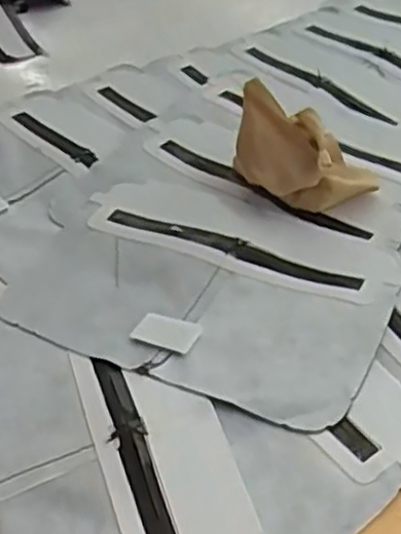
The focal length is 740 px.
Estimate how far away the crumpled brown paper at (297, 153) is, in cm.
42.8
